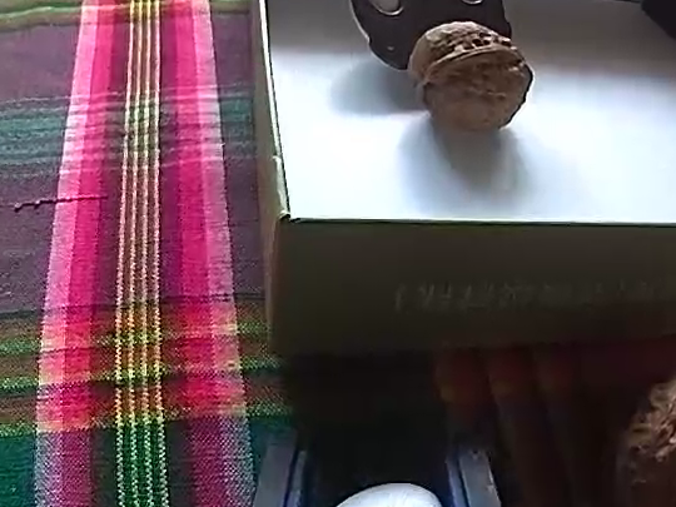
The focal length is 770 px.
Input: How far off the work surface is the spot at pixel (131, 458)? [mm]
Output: 0 mm
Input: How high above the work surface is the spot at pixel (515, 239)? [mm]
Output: 36 mm
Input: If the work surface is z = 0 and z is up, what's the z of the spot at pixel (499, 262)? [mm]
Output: 30 mm
